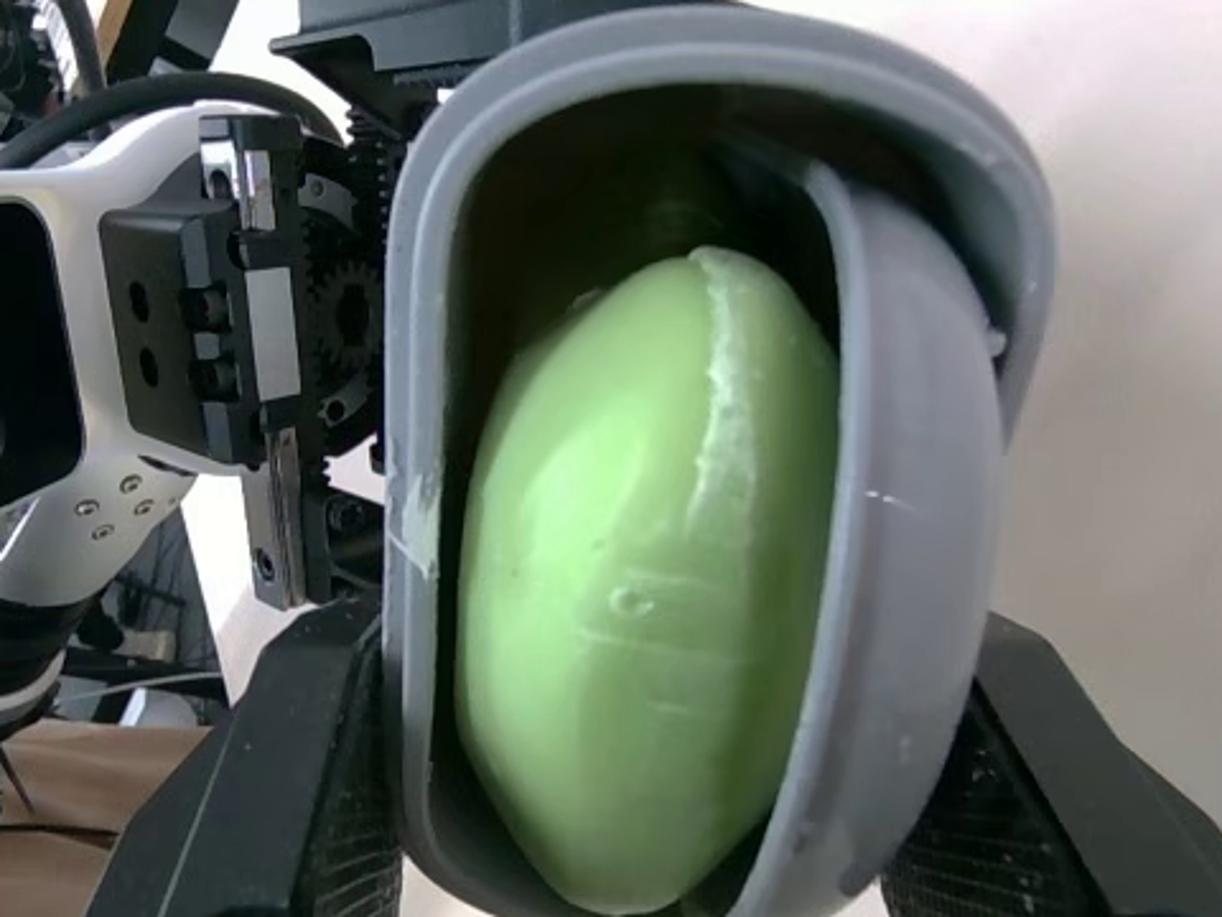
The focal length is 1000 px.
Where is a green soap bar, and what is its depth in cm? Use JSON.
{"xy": [645, 536], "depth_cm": 5.7}
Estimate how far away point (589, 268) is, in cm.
6.9
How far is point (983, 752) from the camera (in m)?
0.064
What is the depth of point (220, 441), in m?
0.151
